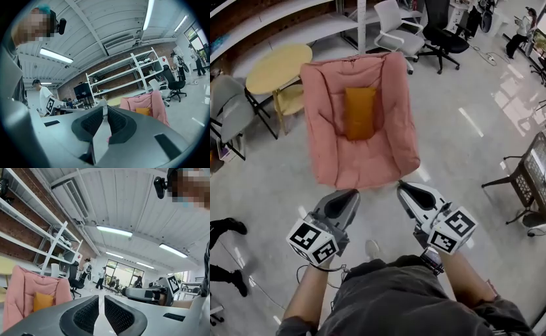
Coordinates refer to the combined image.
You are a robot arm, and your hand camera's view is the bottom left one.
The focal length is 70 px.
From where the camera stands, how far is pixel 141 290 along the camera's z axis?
15.0 cm

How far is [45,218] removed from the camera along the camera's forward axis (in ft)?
4.50

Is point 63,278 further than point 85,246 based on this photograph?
No

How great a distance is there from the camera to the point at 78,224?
2612mm

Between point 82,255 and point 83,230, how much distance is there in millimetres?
1133

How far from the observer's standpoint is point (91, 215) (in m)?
2.42

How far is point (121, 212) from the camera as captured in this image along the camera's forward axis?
1.88 meters

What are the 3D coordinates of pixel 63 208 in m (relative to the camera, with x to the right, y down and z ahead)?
(-1.313, -1.471, 1.866)

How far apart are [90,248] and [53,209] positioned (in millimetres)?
3414

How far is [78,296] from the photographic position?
6.438ft

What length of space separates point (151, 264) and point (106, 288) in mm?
3670

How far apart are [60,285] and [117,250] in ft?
12.79

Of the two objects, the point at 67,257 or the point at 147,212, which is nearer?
the point at 147,212

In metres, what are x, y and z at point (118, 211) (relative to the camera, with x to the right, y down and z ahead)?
(0.407, -1.207, 1.901)

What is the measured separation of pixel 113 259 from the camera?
556.2 cm

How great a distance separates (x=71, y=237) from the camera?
7.329 feet

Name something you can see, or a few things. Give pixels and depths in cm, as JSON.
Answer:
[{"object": "pillow", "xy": [42, 301], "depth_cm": 35.3}]

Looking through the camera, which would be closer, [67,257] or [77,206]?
[77,206]
